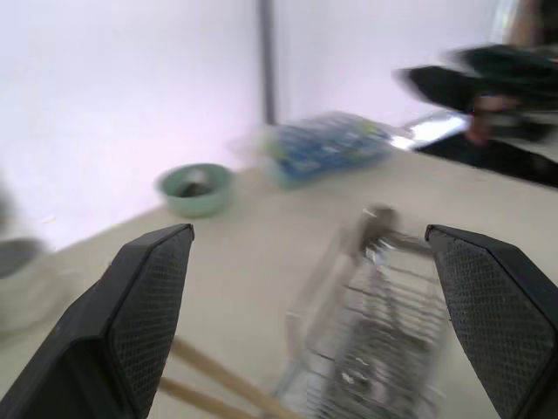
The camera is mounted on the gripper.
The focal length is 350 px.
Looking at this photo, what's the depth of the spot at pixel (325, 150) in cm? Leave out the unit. 73.2
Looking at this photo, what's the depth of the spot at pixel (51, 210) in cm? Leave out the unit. 56.3
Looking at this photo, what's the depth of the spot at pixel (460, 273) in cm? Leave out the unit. 8.6
